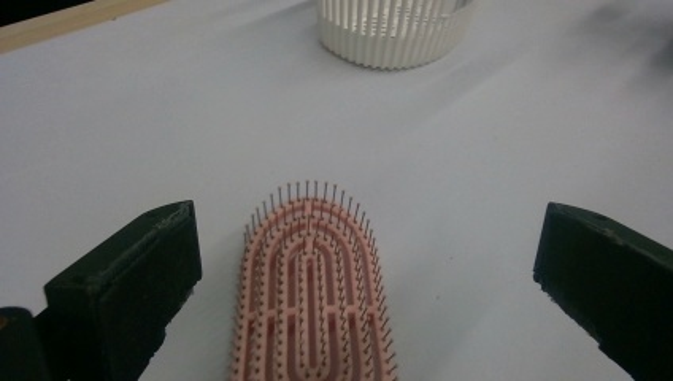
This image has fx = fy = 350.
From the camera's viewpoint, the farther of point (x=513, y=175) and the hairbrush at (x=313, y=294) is point (x=513, y=175).
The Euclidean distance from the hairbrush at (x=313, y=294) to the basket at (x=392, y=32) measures 8.0 inches.
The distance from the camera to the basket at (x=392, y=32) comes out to 10.3 inches.
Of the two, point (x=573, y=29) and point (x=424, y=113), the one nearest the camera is point (x=424, y=113).
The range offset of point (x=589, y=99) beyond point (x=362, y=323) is 4.6 inches.
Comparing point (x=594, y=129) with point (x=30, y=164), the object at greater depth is point (x=594, y=129).
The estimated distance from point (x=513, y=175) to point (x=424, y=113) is 3.1 inches.
